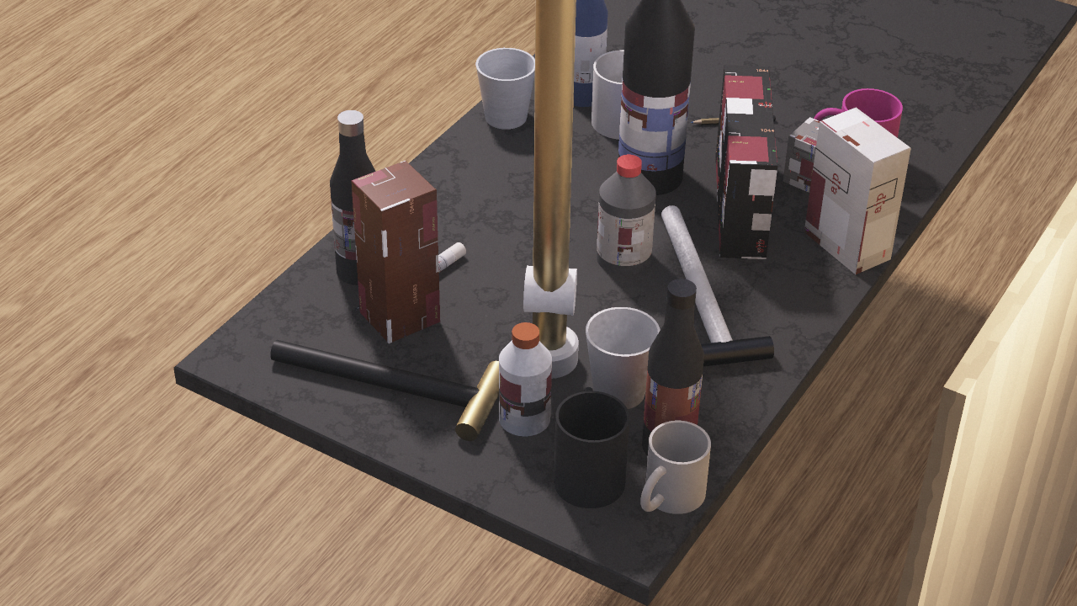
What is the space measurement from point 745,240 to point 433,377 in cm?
45.7

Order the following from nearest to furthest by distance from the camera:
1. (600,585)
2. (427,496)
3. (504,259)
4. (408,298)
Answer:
(427,496) → (408,298) → (504,259) → (600,585)

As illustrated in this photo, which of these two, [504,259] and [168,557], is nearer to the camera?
[504,259]

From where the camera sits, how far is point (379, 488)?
288.9 cm

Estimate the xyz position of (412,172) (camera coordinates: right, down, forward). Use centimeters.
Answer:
(-14.5, -15.1, 206.7)

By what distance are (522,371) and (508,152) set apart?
55.5 centimetres

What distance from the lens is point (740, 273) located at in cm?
225.1

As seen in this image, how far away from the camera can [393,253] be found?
81.08 inches

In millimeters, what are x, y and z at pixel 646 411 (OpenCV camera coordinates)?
(119, 120, 1970)

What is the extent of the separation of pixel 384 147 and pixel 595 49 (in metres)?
1.202

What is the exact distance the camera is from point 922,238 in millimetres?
3407

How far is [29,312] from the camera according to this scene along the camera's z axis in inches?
126.24

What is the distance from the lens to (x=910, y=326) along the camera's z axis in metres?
3.213

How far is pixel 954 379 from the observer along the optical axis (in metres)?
1.484

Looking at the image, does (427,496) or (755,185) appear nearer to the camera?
(427,496)

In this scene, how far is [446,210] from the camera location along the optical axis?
234.2cm

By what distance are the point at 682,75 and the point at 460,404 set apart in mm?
533
